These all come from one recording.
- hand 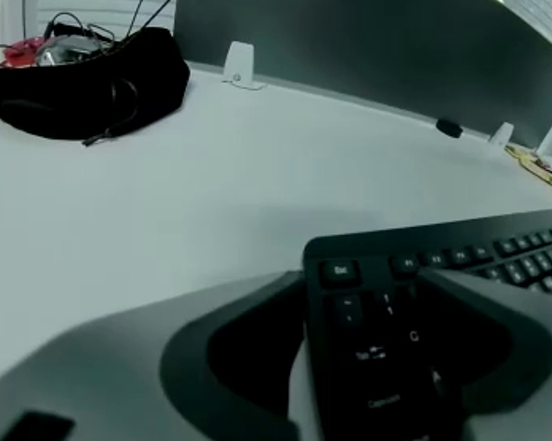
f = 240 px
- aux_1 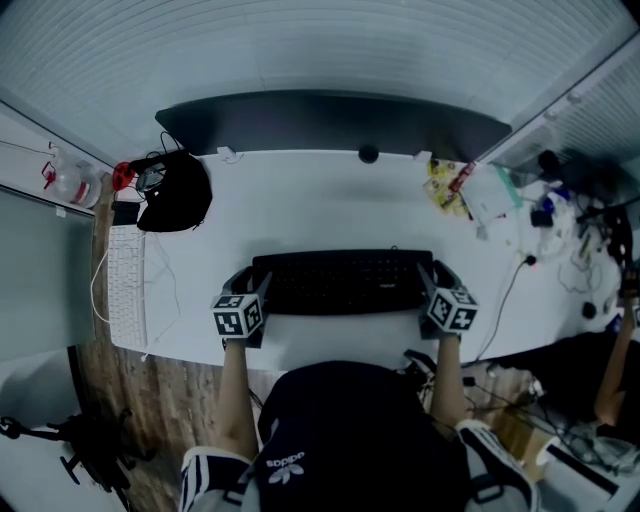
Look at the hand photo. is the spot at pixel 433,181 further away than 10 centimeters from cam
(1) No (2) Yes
(2) Yes
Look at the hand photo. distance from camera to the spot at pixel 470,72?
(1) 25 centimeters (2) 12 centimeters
(1) 25 centimeters
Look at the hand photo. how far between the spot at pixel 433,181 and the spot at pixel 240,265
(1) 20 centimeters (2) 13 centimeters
(1) 20 centimeters
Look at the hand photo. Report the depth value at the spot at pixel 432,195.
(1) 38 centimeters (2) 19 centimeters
(2) 19 centimeters
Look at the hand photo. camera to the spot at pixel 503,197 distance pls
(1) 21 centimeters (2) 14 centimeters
(1) 21 centimeters
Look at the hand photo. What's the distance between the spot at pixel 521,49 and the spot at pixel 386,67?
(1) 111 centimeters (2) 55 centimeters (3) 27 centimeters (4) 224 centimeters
(3) 27 centimeters
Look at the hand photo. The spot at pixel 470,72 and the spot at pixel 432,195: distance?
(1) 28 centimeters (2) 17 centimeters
(1) 28 centimeters
